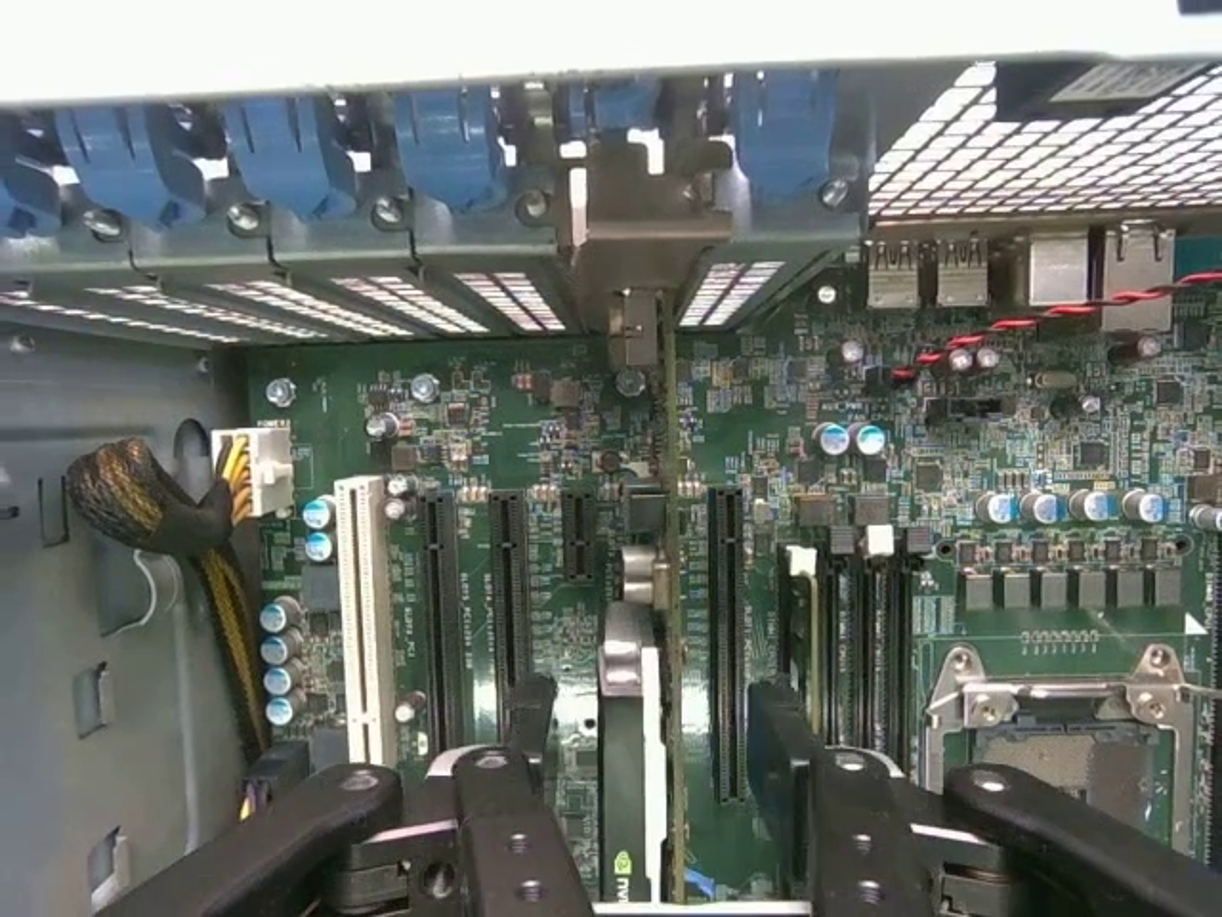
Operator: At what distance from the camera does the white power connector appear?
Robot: about 20.1 centimeters
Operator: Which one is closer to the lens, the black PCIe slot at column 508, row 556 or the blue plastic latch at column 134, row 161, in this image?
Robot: the blue plastic latch
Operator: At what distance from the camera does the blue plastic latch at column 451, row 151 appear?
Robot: about 8.9 centimeters
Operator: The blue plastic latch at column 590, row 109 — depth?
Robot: about 9.5 centimeters
